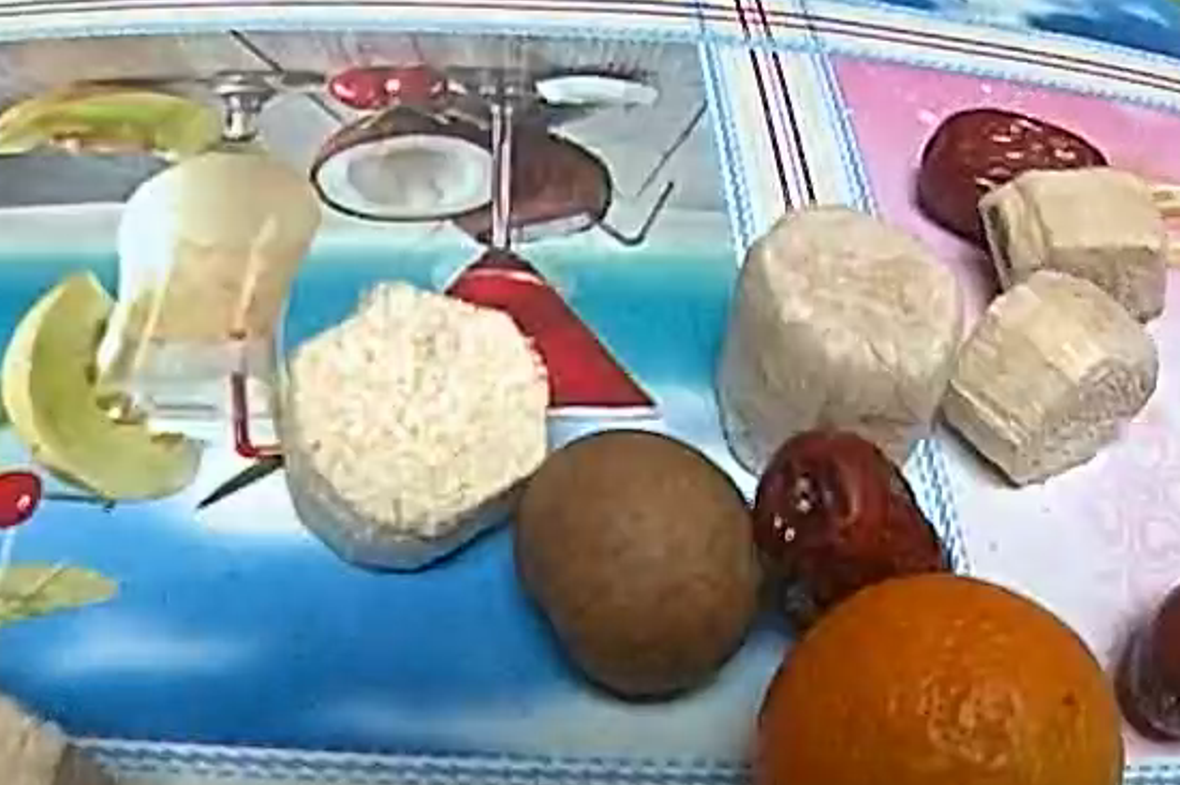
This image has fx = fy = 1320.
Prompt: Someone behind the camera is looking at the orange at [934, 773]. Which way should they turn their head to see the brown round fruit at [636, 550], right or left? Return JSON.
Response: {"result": "left"}

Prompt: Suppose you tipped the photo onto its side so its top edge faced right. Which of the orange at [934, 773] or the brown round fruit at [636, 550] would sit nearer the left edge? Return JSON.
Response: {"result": "the orange"}

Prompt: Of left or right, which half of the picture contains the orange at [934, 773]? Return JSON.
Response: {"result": "right"}

